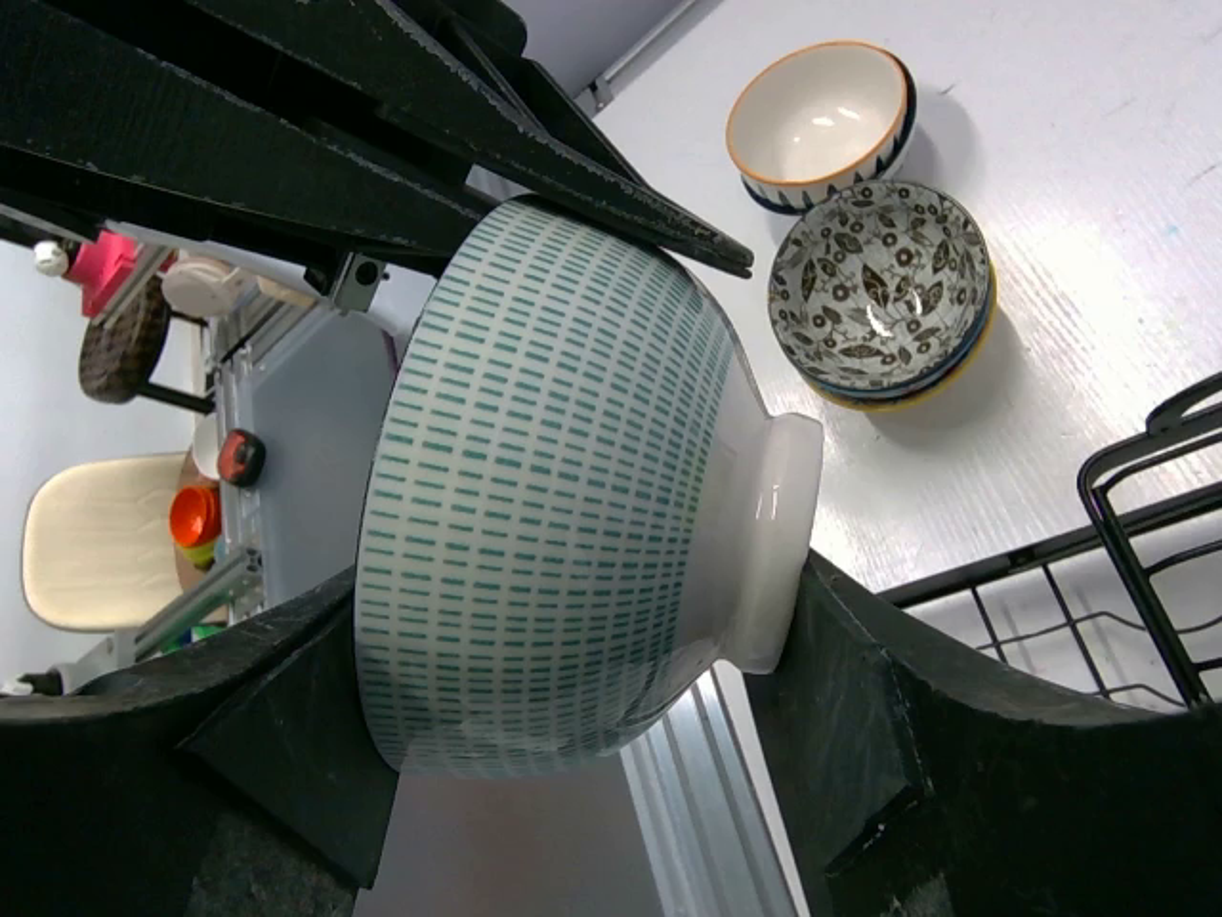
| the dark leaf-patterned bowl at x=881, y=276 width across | 0.117 m |
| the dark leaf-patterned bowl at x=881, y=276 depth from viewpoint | 0.452 m |
